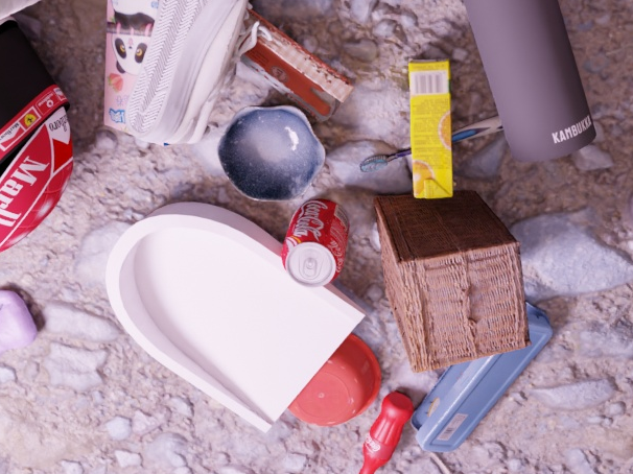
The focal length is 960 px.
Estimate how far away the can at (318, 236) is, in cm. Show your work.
Endpoints: (314, 198), (314, 286)
True size ≈ 9.2 cm
Apparent size = 286 - 198 = 88 px
Depth = focal length × true size / apparent size = 960 × 9.2 / 88 = 100.4 cm
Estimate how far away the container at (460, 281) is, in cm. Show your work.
Endpoints: (411, 194), (433, 370)
True size ≈ 17.5 cm
Apparent size = √((433 - 411)² + (370 - 194)²) = 177 px
Depth = focal length × true size / apparent size = 960 × 17.5 / 177 = 94.9 cm
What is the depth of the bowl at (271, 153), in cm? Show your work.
Endpoints: (217, 153), (325, 153)
True size ≈ 11.3 cm
Apparent size = 325 - 217 = 108 px
Depth = focal length × true size / apparent size = 960 × 11.3 / 108 = 100.4 cm
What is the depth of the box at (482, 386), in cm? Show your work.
Endpoints: (537, 307), (420, 447)
True size ≈ 20.5 cm
Apparent size = √((537 - 420)² + (447 - 307)²) = 182 px
Depth = focal length × true size / apparent size = 960 × 20.5 / 182 = 108.1 cm
